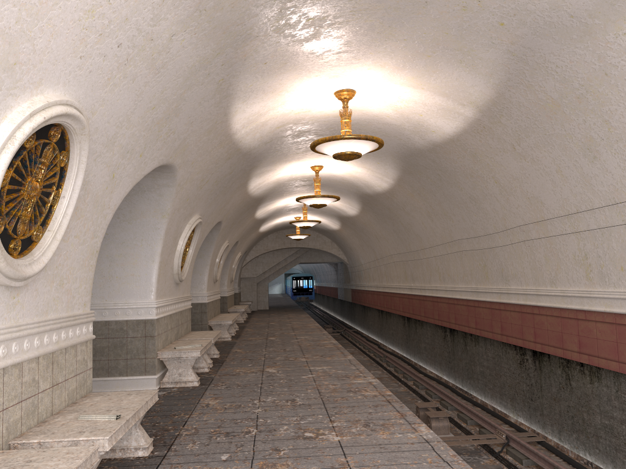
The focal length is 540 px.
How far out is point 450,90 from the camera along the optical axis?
6.77 meters

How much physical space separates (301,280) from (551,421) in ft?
138

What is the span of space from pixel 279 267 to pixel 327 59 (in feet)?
72.6

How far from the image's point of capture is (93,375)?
24.6 ft

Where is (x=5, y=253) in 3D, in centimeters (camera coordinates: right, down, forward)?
(-179, 11, 317)

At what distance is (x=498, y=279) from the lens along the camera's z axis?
9403 mm

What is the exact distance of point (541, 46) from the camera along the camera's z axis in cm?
514

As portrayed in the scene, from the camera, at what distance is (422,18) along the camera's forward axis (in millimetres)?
5315

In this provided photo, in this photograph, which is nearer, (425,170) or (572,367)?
(572,367)

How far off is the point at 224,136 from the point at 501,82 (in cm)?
354

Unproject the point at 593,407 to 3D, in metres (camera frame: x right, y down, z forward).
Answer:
(3.56, 2.20, 6.89)

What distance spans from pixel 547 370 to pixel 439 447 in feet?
13.8

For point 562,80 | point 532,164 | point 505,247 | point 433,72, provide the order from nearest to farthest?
point 562,80 < point 433,72 < point 532,164 < point 505,247

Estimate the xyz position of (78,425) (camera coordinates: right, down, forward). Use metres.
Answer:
(-1.61, 1.31, 3.72)

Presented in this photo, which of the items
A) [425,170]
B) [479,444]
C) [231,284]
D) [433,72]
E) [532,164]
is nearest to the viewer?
[433,72]

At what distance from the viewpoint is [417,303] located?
14790mm

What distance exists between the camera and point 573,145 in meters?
6.04

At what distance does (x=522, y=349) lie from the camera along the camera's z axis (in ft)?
28.9

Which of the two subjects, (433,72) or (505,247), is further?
(505,247)

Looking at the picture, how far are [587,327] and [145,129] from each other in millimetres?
5725

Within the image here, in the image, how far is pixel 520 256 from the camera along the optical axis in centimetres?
845

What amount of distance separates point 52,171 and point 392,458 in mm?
3339

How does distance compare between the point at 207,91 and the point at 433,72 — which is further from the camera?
the point at 433,72
